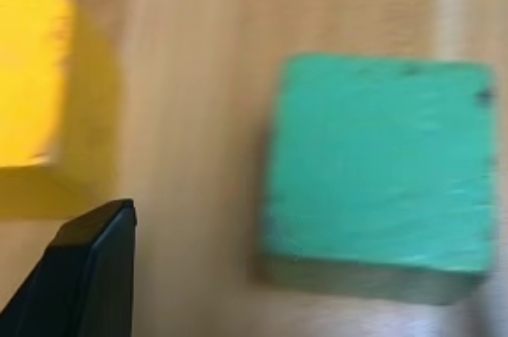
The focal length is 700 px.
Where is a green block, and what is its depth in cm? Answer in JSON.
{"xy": [380, 179], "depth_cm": 12.5}
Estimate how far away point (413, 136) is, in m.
0.13
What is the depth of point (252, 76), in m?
0.18
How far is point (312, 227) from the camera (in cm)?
12.4
